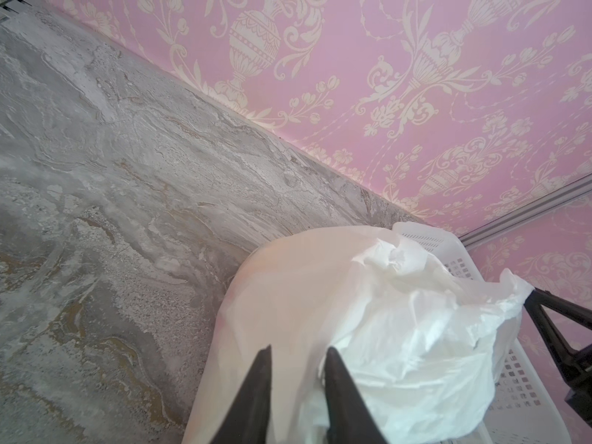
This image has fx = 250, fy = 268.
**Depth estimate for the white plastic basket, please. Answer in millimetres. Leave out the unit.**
420

